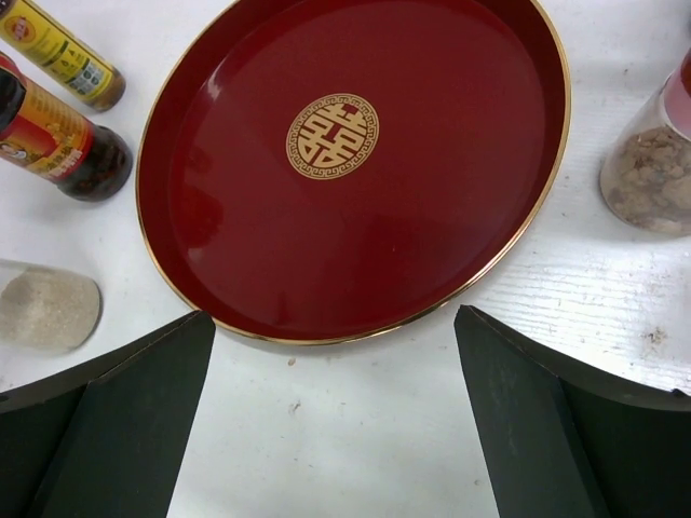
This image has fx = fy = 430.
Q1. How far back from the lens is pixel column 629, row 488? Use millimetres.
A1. That's 60 mm.

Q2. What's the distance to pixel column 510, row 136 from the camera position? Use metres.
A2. I'd estimate 0.260 m.

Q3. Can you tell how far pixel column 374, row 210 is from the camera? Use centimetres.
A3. That's 27.5 cm.

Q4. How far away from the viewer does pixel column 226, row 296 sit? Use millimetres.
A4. 289 mm.

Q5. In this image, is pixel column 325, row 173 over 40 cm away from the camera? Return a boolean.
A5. false

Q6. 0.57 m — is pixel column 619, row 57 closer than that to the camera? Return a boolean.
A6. true

